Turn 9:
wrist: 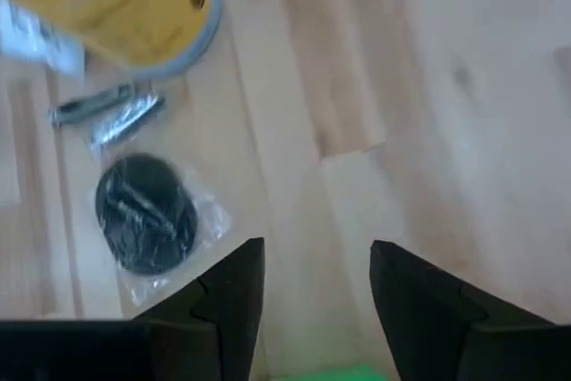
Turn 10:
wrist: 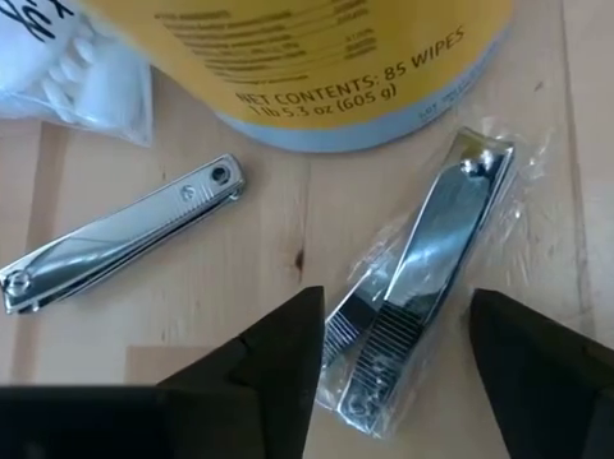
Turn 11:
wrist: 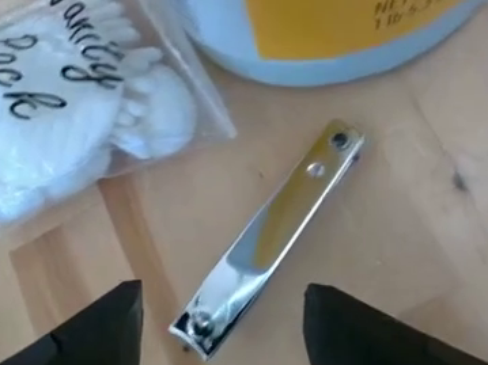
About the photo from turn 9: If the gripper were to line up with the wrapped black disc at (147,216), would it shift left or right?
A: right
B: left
B: left
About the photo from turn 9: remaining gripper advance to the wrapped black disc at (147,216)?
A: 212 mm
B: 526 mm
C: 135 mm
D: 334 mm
C: 135 mm
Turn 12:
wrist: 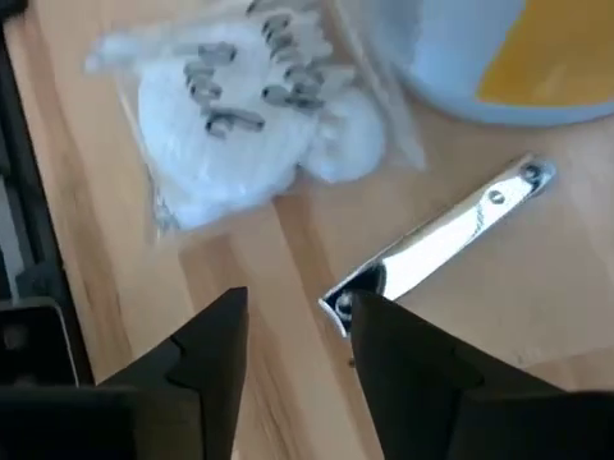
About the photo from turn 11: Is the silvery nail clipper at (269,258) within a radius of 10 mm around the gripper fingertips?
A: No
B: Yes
A: No
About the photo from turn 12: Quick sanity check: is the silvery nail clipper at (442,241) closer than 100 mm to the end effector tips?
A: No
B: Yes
B: Yes
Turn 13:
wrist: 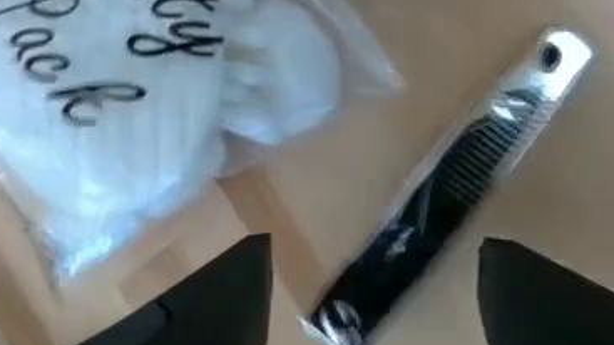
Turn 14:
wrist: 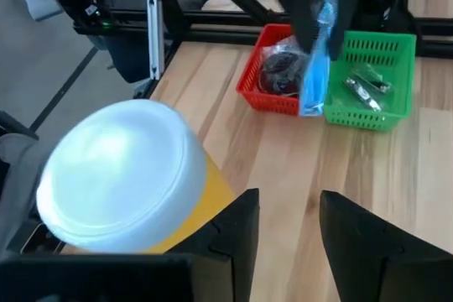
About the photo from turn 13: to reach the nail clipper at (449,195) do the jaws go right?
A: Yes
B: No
A: Yes
